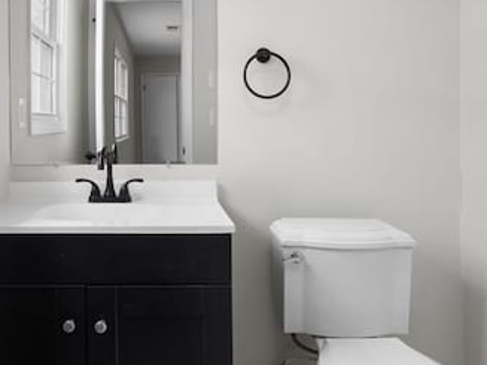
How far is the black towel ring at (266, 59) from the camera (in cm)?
189.0
